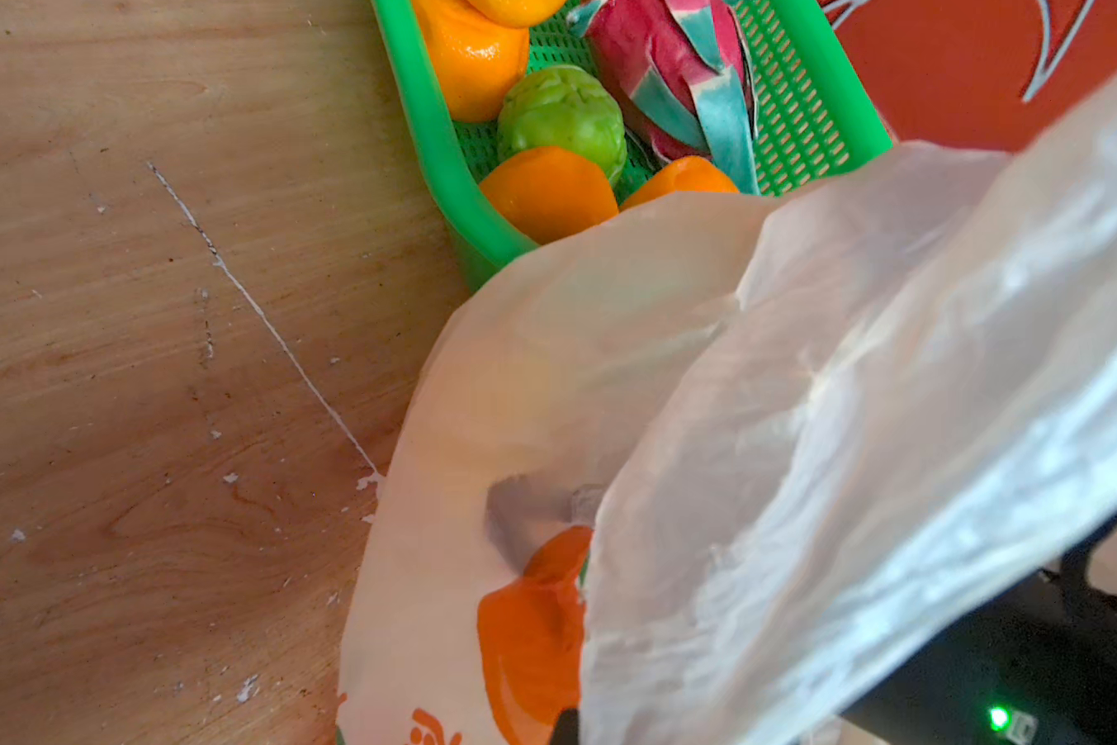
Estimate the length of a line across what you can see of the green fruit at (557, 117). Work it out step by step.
Actual size ≈ 6.2 cm
Edge pixels: (502, 106), (624, 131)
Apparent size = √((624 - 502)² + (131 - 106)²) = 125 px
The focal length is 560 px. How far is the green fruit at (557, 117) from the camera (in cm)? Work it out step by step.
Distance = focal length · actual size / apparent size = 560 · 6.2 / 125 = 27.8 cm
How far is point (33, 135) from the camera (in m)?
0.239
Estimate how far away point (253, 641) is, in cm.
20.8
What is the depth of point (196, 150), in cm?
26.3
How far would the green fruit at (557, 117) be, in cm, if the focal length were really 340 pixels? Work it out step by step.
Distance = focal length · actual size / apparent size = 340 · 6.2 / 125 = 16.9 cm
